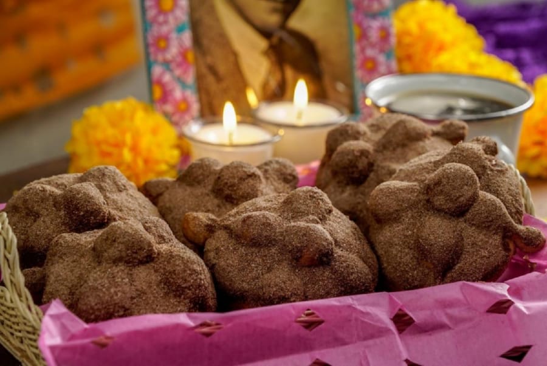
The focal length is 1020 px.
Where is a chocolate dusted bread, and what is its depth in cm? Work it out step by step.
Position in the image: (283, 251)
Endpoints: (186, 236), (374, 256)
Span in the image = √((374 - 186)² + (256 - 236)²) = 189 px
Actual span ≈ 8.6 cm
Depth = focal length · actual span / span in the image = 1020 · 8.6 / 189 = 46.4 cm
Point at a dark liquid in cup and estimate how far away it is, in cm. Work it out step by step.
Position in the image: (445, 104)
Endpoints: (388, 103), (513, 106)
Span in the image = √((513 - 388)² + (106 - 103)²) = 125 px
Actual span ≈ 7.6 cm
Depth = focal length · actual span / span in the image = 1020 · 7.6 / 125 = 62.0 cm
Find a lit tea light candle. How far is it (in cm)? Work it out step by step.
Position in the image: (230, 139)
Endpoints: (182, 131), (277, 140)
Span in the image = √((277 - 182)² + (140 - 131)²) = 95 px
Actual span ≈ 5.8 cm
Depth = focal length · actual span / span in the image = 1020 · 5.8 / 95 = 62.3 cm
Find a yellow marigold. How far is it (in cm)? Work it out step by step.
Position in the image: (124, 140)
Endpoints: (72, 133), (179, 150)
Span in the image = √((179 - 72)² + (150 - 133)²) = 108 px
Actual span ≈ 6.4 cm
Depth = focal length · actual span / span in the image = 1020 · 6.4 / 108 = 60.4 cm
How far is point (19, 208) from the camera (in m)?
0.48
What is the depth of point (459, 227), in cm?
47.2
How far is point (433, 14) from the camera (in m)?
0.75
